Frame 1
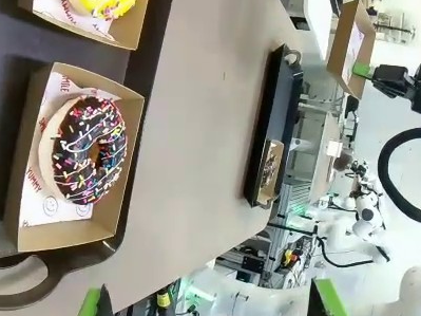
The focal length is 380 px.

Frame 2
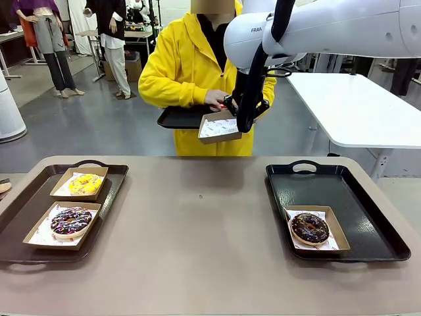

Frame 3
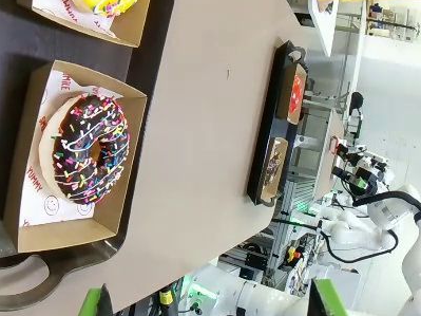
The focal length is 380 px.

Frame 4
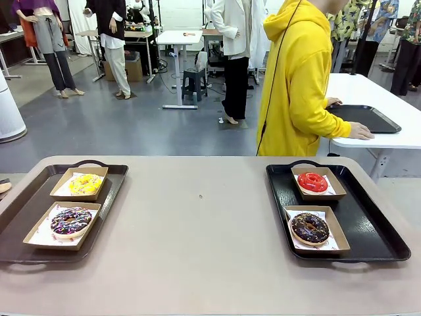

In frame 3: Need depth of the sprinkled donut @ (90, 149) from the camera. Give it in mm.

298 mm

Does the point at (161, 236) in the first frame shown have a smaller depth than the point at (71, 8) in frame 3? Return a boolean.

False

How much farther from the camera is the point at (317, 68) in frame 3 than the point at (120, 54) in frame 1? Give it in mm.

3454 mm

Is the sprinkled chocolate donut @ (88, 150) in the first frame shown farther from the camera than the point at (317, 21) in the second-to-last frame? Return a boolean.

False

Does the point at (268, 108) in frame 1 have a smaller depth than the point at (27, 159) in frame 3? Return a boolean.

False

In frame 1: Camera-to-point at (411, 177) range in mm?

4250 mm

